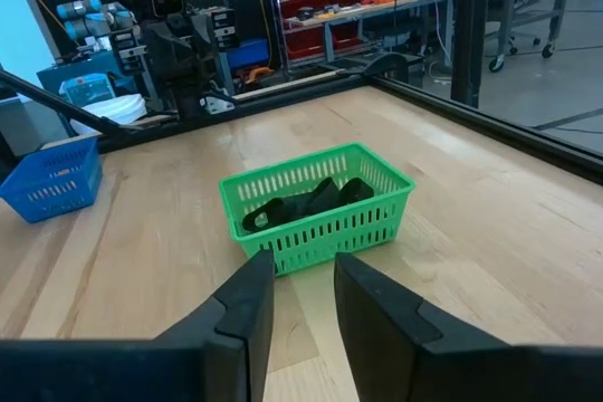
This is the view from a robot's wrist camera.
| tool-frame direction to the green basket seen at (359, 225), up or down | down |
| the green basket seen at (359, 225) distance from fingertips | 19.6 centimetres |
